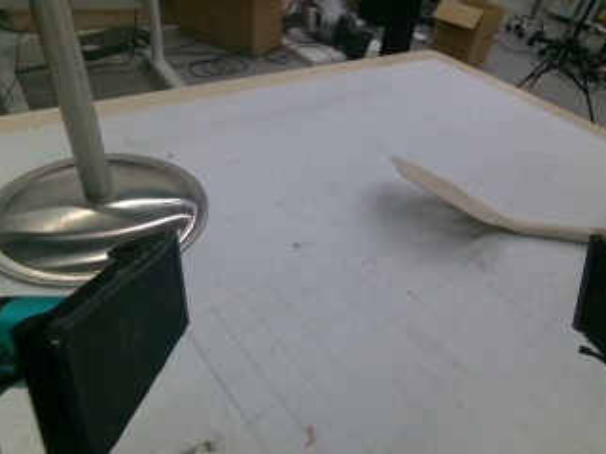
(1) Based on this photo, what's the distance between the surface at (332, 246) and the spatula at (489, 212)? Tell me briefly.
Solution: Close to 15.8 cm.
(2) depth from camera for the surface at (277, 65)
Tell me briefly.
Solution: Estimated at 226.2 cm.
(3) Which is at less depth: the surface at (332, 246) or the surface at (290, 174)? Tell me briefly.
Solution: Pretty sure it's the surface at (332, 246).
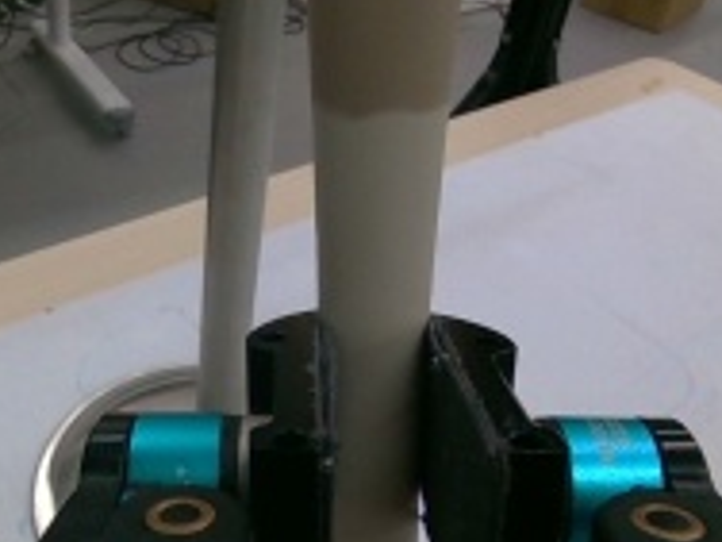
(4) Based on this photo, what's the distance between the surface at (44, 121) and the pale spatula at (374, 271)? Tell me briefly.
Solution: Close to 189.1 cm.
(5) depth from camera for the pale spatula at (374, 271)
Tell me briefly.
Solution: Estimated at 8.5 cm.
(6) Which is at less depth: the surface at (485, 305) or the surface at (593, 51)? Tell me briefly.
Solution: Pretty sure it's the surface at (485, 305).
